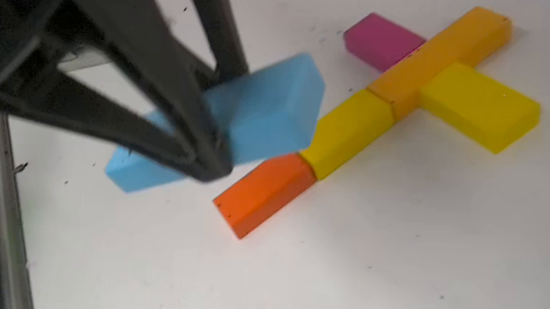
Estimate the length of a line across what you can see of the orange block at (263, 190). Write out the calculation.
Actual span ≈ 6.0 cm
Opposite edges: (225, 220), (304, 160)
Apparent span = sqrt((304 - 225)^2 + (220 - 160)^2) = 99 px
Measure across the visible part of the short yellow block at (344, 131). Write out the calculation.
Actual span ≈ 6.2 cm
Opposite edges: (306, 161), (384, 101)
Apparent span = sqrt((384 - 306)^2 + (161 - 101)^2) = 98 px
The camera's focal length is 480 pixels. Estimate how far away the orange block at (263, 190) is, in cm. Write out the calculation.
Depth = focal length * actual span / apparent span = 480 * 6.0 / 99 = 29.1 cm
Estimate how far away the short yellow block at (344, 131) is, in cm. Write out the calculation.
Depth = focal length * actual span / apparent span = 480 * 6.2 / 98 = 30.4 cm
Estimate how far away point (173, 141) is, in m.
0.17
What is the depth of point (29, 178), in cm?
45.5
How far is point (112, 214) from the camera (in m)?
0.37
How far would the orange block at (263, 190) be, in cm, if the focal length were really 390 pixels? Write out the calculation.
Depth = focal length * actual span / apparent span = 390 * 6.0 / 99 = 23.6 cm
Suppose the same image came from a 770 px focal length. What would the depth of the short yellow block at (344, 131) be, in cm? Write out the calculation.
Depth = focal length * actual span / apparent span = 770 * 6.2 / 98 = 48.7 cm
